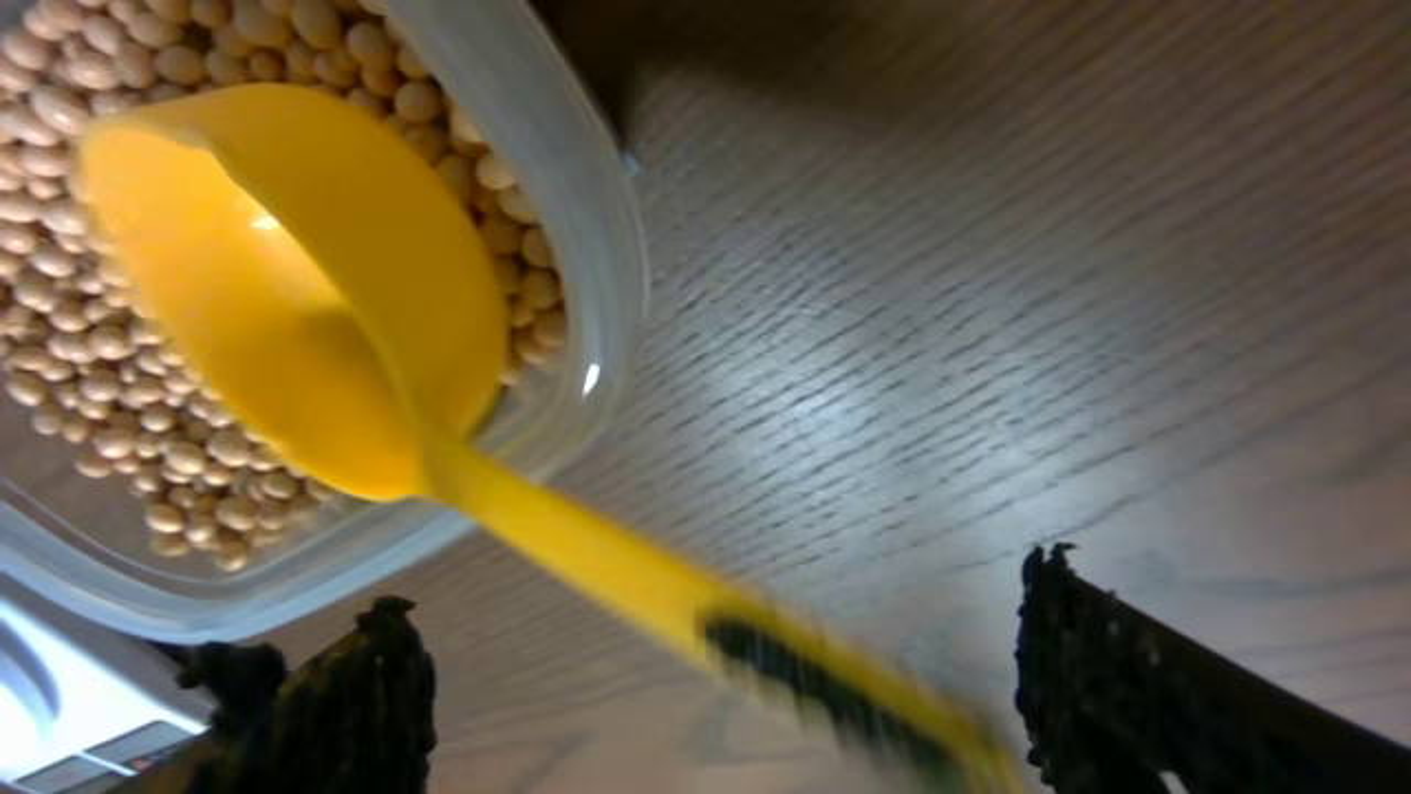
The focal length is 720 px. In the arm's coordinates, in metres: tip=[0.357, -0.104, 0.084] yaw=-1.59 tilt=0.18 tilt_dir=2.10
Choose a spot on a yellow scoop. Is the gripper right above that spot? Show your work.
Yellow scoop: at (256, 243)
Going straight down, the gripper lands at: (713, 574)
Error right in the picture ≈ -0.084 m
Error up in the picture ≈ 0.038 m
Picture right, in the arm's axes = (cos(yaw), sin(yaw)) = (cos(-1.59), sin(-1.59)) = (-0.019, -1.000)
Picture up, in the arm's axes = (-sin(yaw), cos(yaw)) = (1.000, -0.019)
Move = error right · picture right + error up · picture up = -0.084 · (-0.019, -1.000) + 0.038 · (1.000, -0.019) = (0.040, 0.083) m
Goal = tip + move = (0.357, -0.104) + (0.040, 0.083) = (0.397, -0.021) m
Distance to move = √(0.040² + 0.083²) = 0.092 m
Lined up (within 0.02 m)? 0.092 ≥ 0.02, so no
